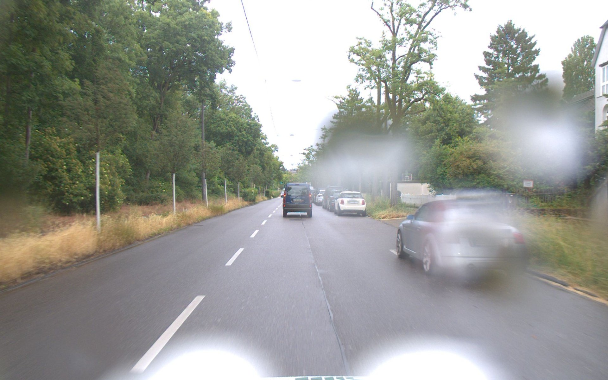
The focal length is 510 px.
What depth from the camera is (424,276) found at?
901 centimetres

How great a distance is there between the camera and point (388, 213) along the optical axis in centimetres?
2759

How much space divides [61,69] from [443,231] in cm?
1892

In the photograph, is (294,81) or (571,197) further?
(294,81)

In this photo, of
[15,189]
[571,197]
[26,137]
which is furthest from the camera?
[26,137]

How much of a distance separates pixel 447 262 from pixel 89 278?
20.9ft

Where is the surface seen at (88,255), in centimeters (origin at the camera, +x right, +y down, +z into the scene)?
(-504, 150, 1169)

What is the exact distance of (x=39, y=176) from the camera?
22204 mm

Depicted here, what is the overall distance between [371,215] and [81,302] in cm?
2382

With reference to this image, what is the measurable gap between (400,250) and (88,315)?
7.26m

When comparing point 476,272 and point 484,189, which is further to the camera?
point 484,189

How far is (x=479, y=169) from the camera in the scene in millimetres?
27158

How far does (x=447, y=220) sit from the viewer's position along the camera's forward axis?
9639mm

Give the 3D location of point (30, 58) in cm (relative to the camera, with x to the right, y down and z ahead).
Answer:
(-1133, -498, 2080)

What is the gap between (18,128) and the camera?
21.8 metres

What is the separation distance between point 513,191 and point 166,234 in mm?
17478

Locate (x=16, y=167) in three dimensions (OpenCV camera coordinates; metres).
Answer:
(-11.74, -0.73, 20.53)

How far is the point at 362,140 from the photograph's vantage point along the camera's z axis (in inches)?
1701

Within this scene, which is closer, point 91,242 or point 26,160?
point 91,242

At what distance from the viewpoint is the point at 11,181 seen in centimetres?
2028

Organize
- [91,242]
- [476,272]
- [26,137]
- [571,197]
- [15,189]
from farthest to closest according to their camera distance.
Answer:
[26,137], [571,197], [15,189], [91,242], [476,272]

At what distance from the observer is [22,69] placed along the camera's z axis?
2037 cm

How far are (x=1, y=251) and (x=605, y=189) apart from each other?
22.7 meters
